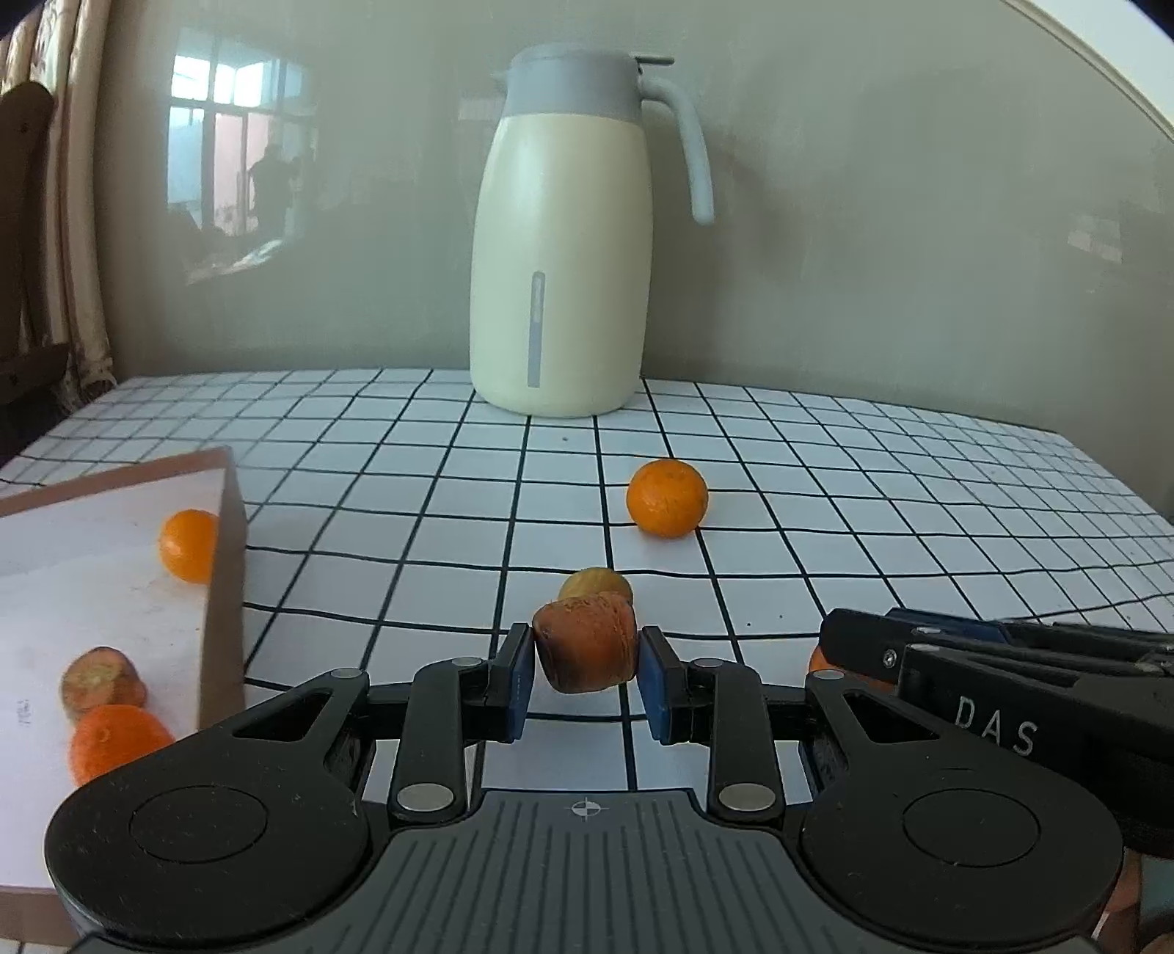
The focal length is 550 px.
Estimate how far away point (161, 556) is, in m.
0.187
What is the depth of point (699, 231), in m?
0.442
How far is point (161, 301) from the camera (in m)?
0.439
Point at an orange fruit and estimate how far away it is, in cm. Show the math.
Pixel: (666, 492)
Opposite edges: (628, 485), (705, 510)
Size in pixels = √((705 - 628)² + (510 - 485)²) = 81 px
Real size ≈ 3.9 cm
Depth = focal length · real size / size in pixels = 550 · 3.9 / 81 = 26.5 cm
